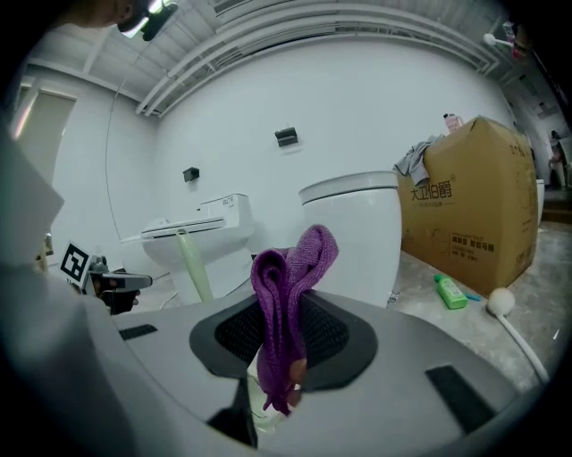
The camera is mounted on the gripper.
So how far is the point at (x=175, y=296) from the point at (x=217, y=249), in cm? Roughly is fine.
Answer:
49 centimetres
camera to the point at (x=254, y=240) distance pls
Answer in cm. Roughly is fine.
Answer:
119 centimetres
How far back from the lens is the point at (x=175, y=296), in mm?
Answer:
667 millimetres
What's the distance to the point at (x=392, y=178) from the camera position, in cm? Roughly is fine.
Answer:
29 centimetres
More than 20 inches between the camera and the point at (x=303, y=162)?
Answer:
Yes
